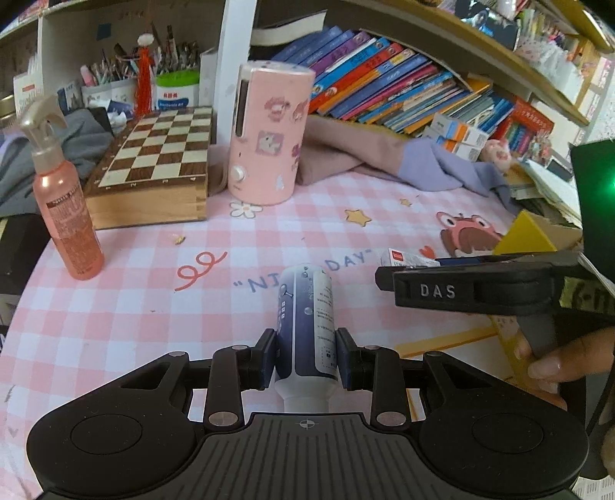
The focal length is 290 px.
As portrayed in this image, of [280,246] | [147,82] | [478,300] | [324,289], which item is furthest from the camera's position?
[147,82]

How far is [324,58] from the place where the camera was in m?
0.420

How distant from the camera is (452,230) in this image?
394mm

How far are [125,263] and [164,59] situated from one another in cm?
48.1

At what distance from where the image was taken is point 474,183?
1.724 ft

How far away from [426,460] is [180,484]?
0.159ft

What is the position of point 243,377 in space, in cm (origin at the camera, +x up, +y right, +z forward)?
(-3.9, -2.3, 9.5)

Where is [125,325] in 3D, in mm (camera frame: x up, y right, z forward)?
(-49, -150, 197)

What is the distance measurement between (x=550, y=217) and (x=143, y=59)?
2.705ft

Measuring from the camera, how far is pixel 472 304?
0.113 meters

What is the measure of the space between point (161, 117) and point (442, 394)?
1.650ft

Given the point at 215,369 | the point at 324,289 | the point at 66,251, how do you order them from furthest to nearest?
1. the point at 66,251
2. the point at 324,289
3. the point at 215,369

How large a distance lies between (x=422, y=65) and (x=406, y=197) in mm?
295

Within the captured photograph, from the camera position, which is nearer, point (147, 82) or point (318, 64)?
point (147, 82)

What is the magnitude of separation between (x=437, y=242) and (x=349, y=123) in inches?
12.13

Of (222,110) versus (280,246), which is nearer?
(280,246)

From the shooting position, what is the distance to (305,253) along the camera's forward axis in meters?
0.295

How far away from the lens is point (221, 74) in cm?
34.3

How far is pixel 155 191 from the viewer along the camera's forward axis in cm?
25.1

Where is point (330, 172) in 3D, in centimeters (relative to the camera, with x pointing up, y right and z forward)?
(13.7, 3.2, 40.6)

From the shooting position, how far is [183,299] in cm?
22.8

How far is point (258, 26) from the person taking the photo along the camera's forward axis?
33.8cm

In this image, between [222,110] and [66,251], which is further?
[222,110]
